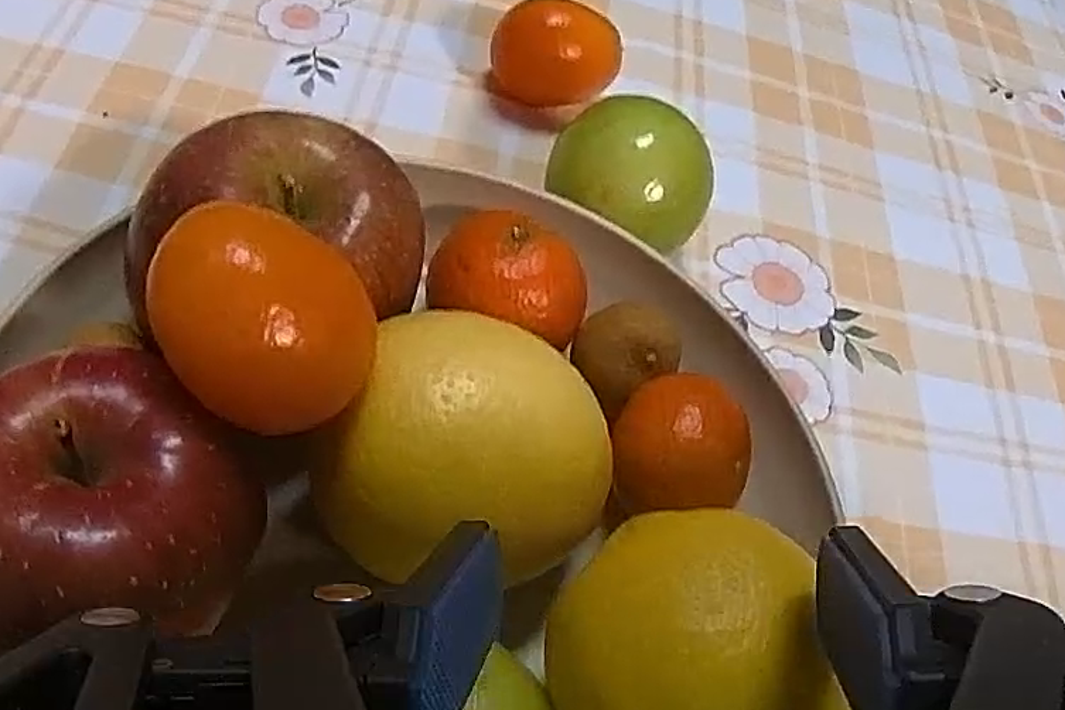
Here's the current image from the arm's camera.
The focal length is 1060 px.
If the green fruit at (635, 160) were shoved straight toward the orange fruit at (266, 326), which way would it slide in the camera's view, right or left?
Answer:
Left.
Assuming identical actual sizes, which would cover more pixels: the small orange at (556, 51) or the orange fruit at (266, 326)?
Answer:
The orange fruit.
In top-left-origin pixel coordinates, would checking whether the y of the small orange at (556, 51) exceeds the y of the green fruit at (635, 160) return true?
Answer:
No.
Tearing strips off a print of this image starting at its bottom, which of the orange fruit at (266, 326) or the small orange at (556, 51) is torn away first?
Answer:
The orange fruit.
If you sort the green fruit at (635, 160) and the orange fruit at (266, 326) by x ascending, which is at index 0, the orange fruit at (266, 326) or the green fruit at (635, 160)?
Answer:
The orange fruit.
